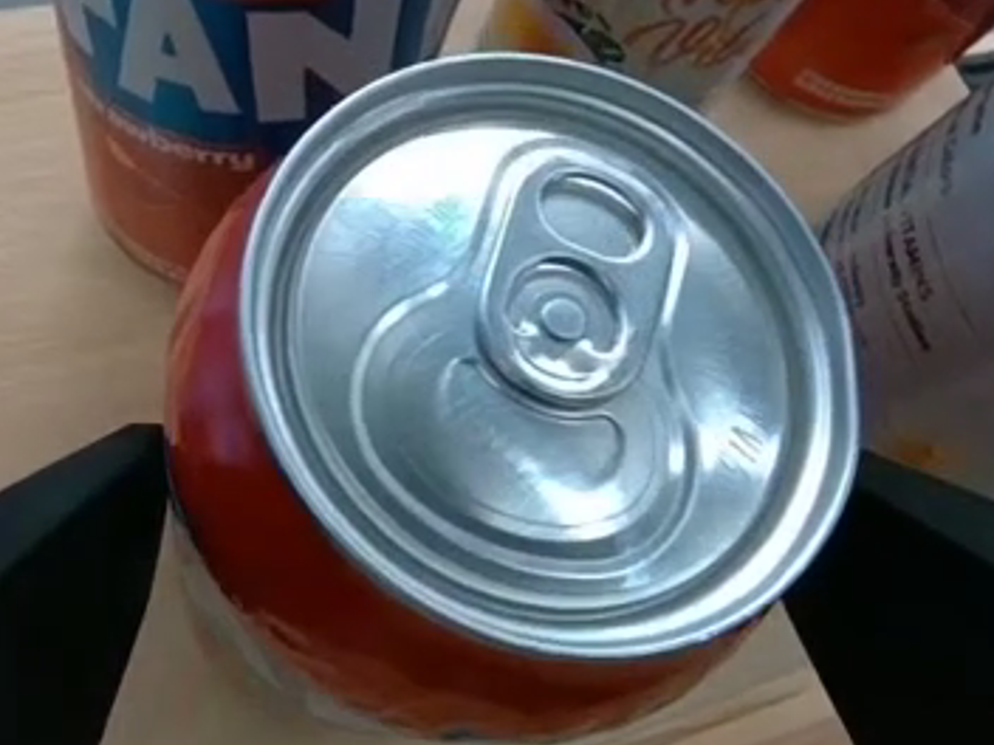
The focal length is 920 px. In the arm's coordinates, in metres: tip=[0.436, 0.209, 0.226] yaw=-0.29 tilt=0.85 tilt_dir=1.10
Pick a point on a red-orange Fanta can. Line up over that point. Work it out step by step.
Red-orange Fanta can: pixel (506, 402)
Spot straight below the gripper: (469, 466)
Gap right in the picture ≈ -0.007 m, after correcting for the viewing angle (in raw pixels, the point is right of the landing spot)
Gap up in the picture ≈ -0.006 m, after correcting for the viewing angle (in raw pixels, the point is above the landing spot)
Picture right, in the arm's axes = (cos(yaw), sin(yaw)) = (cos(-0.29), sin(-0.29)) = (0.958, -0.286)
Picture up, in the arm's axes = (-sin(yaw), cos(yaw)) = (0.286, 0.958)
Move = gap right × picture right + gap up × picture up = -0.007 × (0.958, -0.286) + (-0.006) × (0.286, 0.958) = (-0.008, -0.004) m
New position = tip + move = (0.436, 0.209) + (-0.008, -0.004) = (0.428, 0.205) m
Length of the move = √((-0.008)² + (-0.004)²) = 0.009 m
Lined up to begin with (within 0.02 m)? 0.009 < 0.02, so yes
